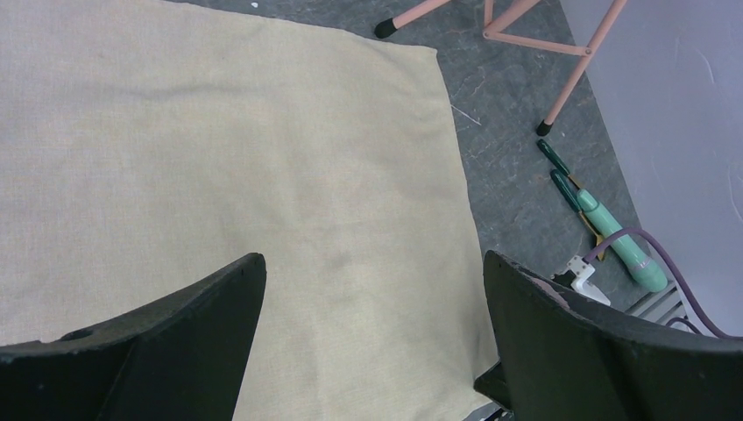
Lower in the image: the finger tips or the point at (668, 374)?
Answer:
The point at (668, 374).
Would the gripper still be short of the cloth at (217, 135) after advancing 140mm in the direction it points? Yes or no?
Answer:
Yes.
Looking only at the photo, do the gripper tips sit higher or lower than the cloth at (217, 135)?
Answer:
Lower.
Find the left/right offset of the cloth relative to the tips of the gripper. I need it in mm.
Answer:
Left 156mm.
